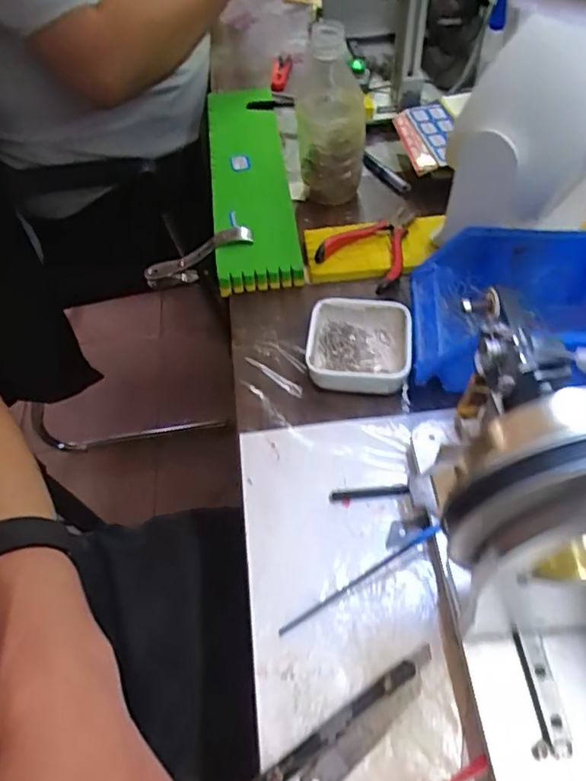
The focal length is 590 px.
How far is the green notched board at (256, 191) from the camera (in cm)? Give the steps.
Edge pixels: (234, 90), (263, 290)
Physical size across the line of sight ≈ 22.8 cm
Size in pixels = sqrt((263 - 234)^2 + (290 - 90)^2) = 202 px
Depth = focal length * physical size / size in pixels = 590 * 22.8 / 202 = 66.6 cm
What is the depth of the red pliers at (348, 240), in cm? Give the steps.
Edge pixels: (314, 256), (403, 256)
Physical size across the line of sight ≈ 8.6 cm
Size in pixels = 403 - 314 = 89 px
Depth = focal length * physical size / size in pixels = 590 * 8.6 / 89 = 57.0 cm
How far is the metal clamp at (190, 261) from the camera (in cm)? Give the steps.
Edge pixels: (148, 285), (252, 233)
Physical size across the line of sight ≈ 11.9 cm
Size in pixels = sqrt((252 - 148)^2 + (285 - 233)^2) = 116 px
Depth = focal length * physical size / size in pixels = 590 * 11.9 / 116 = 60.5 cm
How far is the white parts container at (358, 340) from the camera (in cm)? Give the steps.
Edge pixels: (305, 347), (412, 347)
Physical size across the line of sight ≈ 8.9 cm
Size in pixels = 412 - 305 = 107 px
Depth = focal length * physical size / size in pixels = 590 * 8.9 / 107 = 49.1 cm
